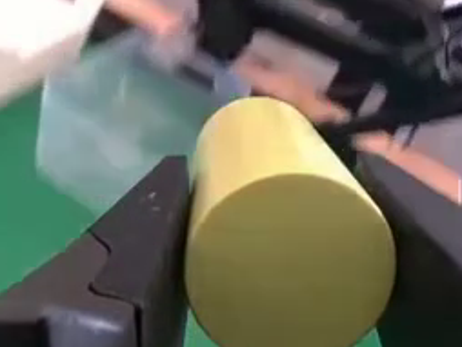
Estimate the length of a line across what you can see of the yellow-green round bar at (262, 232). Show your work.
True span ~ 2.8 cm
Edges: (188, 228), (391, 239)
Span in pixels = sqrt((391 - 188)**2 + (239 - 228)**2) = 203 px
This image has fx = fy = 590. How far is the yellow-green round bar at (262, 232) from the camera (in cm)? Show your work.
Depth = focal length * true span / span in pixels = 590 * 2.8 / 203 = 8.1 cm
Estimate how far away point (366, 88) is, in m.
0.743
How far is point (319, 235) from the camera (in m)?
0.081
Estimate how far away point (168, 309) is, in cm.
7.7
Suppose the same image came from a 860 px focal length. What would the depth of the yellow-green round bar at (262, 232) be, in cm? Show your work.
Depth = focal length * true span / span in pixels = 860 * 2.8 / 203 = 11.9 cm
